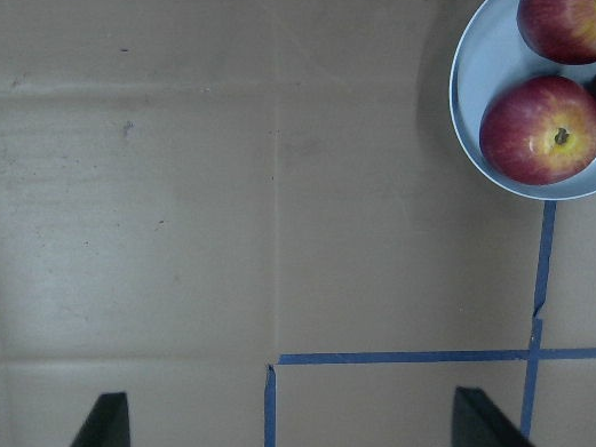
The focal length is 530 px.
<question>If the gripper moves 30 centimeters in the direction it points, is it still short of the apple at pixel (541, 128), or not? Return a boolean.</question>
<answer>false</answer>
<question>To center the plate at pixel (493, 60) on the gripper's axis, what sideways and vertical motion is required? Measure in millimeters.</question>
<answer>180 millimeters right, 153 millimeters up</answer>
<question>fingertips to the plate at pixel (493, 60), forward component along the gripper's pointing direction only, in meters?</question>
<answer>~0.269 meters</answer>
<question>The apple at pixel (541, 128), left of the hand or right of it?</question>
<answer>right</answer>
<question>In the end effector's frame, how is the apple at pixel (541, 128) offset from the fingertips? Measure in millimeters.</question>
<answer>188 millimeters right, 96 millimeters up, 210 millimeters forward</answer>
